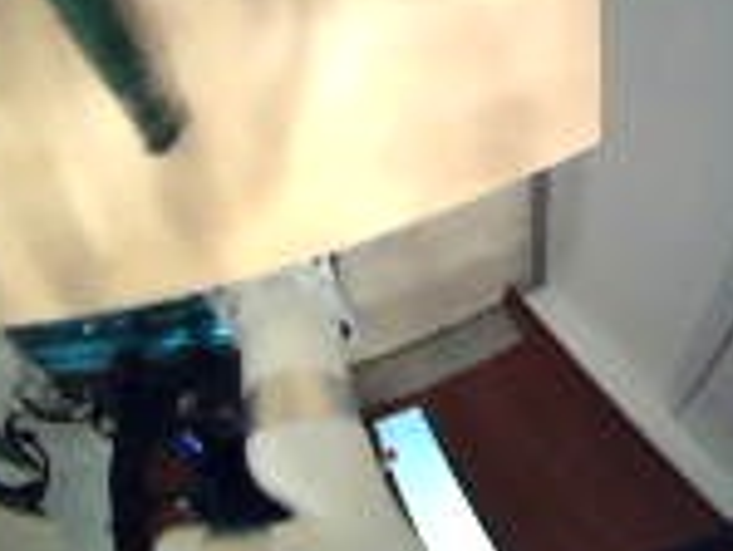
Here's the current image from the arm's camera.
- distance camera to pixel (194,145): 25.0 cm
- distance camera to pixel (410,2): 21.0 cm
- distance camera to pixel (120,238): 29.0 cm
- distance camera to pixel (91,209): 26.7 cm
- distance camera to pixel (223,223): 30.0 cm
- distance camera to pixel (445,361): 167.9 cm
